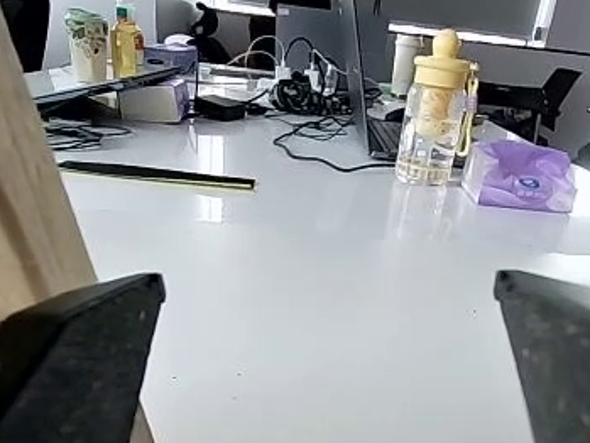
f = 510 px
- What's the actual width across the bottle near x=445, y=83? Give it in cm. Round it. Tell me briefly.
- The bottle near x=445, y=83 is approximately 8 centimeters in width.
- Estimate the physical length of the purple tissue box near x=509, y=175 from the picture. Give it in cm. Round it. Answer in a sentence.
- Physically, the purple tissue box near x=509, y=175 is about 13 centimeters in length.
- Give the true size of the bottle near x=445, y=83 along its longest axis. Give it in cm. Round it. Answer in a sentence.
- At full length, the bottle near x=445, y=83 measures close to 19 centimeters.
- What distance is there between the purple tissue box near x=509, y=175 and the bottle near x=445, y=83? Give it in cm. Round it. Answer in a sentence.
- The purple tissue box near x=509, y=175 and the bottle near x=445, y=83 sit about 14 centimeters from each other.
